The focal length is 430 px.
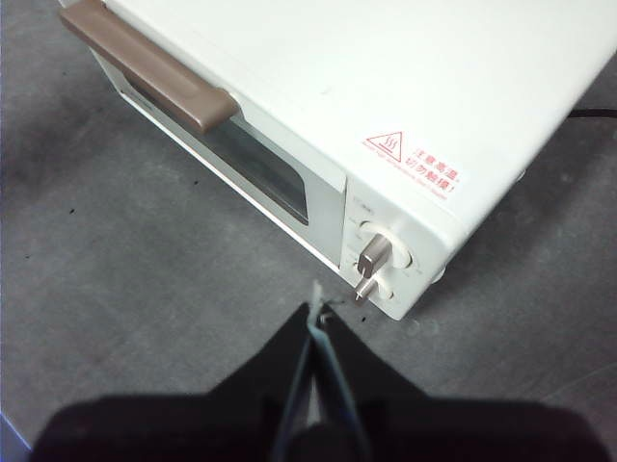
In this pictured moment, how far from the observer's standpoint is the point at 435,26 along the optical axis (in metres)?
0.249

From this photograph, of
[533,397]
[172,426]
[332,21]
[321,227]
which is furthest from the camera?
[533,397]

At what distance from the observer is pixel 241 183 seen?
38.1cm

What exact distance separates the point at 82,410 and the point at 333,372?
5.0 centimetres

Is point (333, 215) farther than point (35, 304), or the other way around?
point (35, 304)

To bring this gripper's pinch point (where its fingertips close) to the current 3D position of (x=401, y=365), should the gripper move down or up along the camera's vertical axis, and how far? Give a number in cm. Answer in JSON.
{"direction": "down", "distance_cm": 9.0}

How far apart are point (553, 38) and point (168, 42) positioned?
22.0cm

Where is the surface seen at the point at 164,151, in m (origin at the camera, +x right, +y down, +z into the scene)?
(-0.159, -0.082, 0.455)

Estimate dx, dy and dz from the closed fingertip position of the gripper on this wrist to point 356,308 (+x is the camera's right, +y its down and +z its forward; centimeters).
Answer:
(3.6, 4.5, 25.6)

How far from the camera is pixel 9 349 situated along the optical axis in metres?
0.375

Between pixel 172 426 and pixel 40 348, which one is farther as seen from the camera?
pixel 40 348

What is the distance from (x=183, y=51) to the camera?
251mm

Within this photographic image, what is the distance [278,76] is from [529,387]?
317 mm

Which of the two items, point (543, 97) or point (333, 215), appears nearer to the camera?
point (543, 97)

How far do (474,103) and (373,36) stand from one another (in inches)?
2.73

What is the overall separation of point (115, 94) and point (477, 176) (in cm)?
42.6

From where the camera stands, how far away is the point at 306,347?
10.3cm

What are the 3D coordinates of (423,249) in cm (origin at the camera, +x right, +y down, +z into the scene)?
(5.5, 1.0, 22.3)

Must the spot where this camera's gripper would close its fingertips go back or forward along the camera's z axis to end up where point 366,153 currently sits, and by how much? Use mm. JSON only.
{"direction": "forward", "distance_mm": 84}

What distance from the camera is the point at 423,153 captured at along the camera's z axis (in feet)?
0.709

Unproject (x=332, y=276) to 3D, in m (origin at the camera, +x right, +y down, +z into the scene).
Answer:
(0.015, 0.044, 0.401)

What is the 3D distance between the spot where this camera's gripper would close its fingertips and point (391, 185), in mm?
98

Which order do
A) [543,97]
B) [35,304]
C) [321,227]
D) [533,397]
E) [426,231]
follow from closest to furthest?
[426,231] < [543,97] < [321,227] < [533,397] < [35,304]

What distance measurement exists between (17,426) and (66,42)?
1.379ft

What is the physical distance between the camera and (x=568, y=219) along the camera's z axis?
0.420m

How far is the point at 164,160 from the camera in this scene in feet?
1.479

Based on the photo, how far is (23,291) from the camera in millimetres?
396
